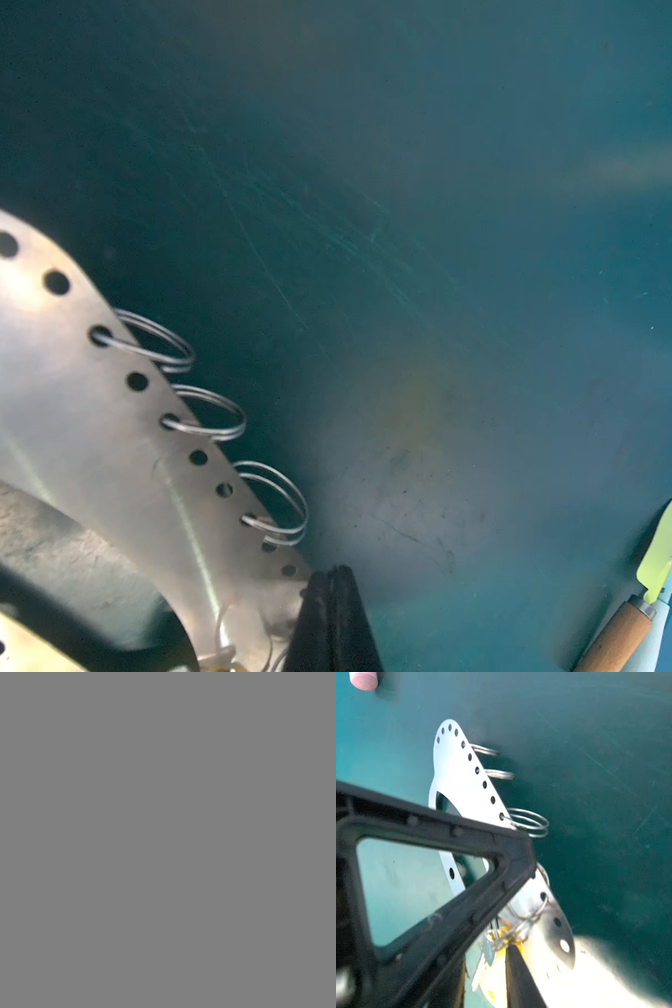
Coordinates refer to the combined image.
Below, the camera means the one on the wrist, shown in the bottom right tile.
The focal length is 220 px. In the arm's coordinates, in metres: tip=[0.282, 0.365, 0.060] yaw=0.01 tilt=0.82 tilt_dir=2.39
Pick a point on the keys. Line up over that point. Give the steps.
Keys: at (493, 977)
Going straight down, the gripper lands at: (527, 924)
Gap right in the image ≈ -0.012 m
Gap up in the image ≈ -0.024 m
Image right, in the arm's axes = (cos(yaw), sin(yaw)) = (cos(0.01), sin(0.01)) = (1.000, 0.010)
Image up, in the arm's axes = (-sin(yaw), cos(yaw)) = (-0.010, 1.000)
Move = gap right × image right + gap up × image up = -0.012 × (1.000, 0.010) + (-0.024) × (-0.010, 1.000) = (-0.012, -0.024) m
New position = tip + move = (0.282, 0.365) + (-0.012, -0.024) = (0.270, 0.341) m
Length of the move = √((-0.012)² + (-0.024)²) = 0.027 m
Lined up to begin with (within 0.02 m)? 0.027 ≥ 0.02, so no
